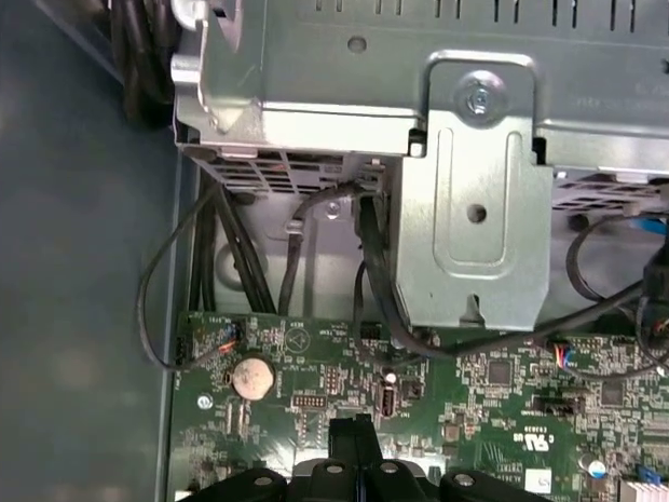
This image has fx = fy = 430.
Depth of the metal drive cage seen at (476,211) from the viewer? Approximately 13.6 centimetres
What distance is the spot at (466,290) from the camera at? Approximately 13.3 centimetres
distance from camera to the coin battery seen at (251,375)? Approximately 20.6 centimetres
Guess how far the spot at (335,416) is from the lens. Approximately 21.1 centimetres
Need the farther of the spot at (419,125) and the spot at (156,385) from the camera. The spot at (156,385)
Out of the spot at (385,204) and the spot at (595,288), which one is the farther away? The spot at (595,288)
I need to know if the spot at (624,464) is closer than 30 centimetres to the camera. Yes
